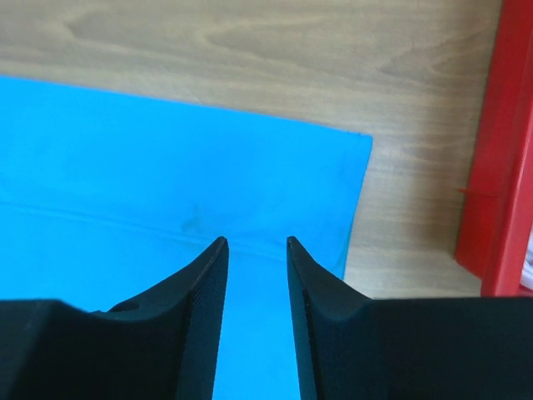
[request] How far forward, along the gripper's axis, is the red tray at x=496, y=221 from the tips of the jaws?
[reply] 0.028 metres
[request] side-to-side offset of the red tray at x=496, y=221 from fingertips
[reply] Right 0.136 metres
